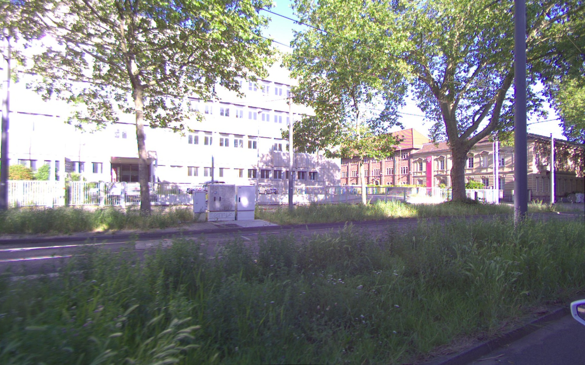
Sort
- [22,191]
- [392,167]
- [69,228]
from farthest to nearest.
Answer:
[392,167]
[22,191]
[69,228]

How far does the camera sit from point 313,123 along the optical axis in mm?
17547

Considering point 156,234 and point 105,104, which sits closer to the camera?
point 156,234

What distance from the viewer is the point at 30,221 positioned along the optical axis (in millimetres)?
9309

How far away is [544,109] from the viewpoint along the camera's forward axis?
75.0ft

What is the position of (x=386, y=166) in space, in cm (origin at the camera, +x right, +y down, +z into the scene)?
(2390, -457, 7801)

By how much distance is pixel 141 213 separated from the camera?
1140 centimetres

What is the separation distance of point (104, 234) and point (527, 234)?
10415mm

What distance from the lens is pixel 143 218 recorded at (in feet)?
35.2

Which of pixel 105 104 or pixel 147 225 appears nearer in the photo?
pixel 147 225

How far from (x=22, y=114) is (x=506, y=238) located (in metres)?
47.6

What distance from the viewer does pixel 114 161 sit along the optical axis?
40.0 metres

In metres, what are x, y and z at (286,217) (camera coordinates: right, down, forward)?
(-0.37, 1.37, 13.21)

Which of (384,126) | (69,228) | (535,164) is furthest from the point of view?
(535,164)

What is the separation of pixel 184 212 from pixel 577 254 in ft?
38.7

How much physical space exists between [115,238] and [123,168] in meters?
41.2

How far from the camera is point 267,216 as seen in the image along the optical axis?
43.6ft

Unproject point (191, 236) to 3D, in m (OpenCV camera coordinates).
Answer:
(-3.17, 1.54, 9.21)

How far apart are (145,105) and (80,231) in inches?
295

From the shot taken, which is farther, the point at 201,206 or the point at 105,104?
the point at 105,104

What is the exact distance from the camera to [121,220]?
1065 cm

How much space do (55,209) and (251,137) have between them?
1604 inches

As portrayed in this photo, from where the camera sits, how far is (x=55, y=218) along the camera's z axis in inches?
383
